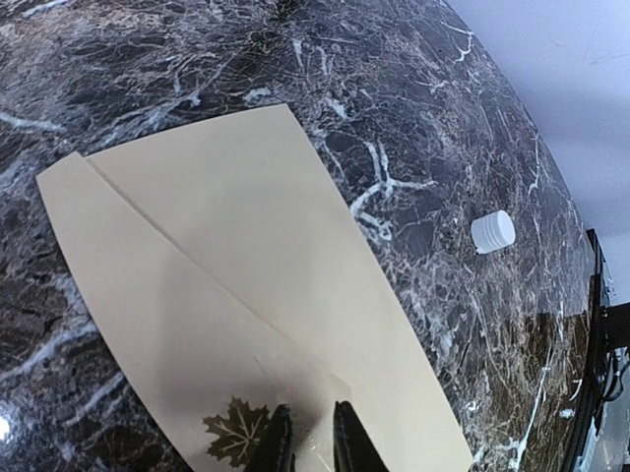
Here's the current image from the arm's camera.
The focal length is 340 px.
> Please give distance of the spot at pixel <245, 110> from the flat tan-brown paper envelope at <247, 247>.
About 6.2 centimeters apart.
> Calculate the distance from the spot at pixel <81, 55> to the spot at pixel <499, 344>.
About 27.8 centimeters apart.
> Tell which is farther away: the spot at pixel <245, 110> or the spot at pixel <486, 223>.
The more distant is the spot at pixel <486, 223>.
> Who's closer to the camera, the spot at pixel <180, 346> or the flat tan-brown paper envelope at <247, 247>?
The nearer one is the spot at pixel <180, 346>.
> Would you say the spot at pixel <218, 320> sits under 6 centimeters away from the camera? Write 1 for yes and 0 for no.
0
> From the spot at pixel <218, 320>, how far is the spot at pixel <72, 198>?
About 6.4 centimeters apart.
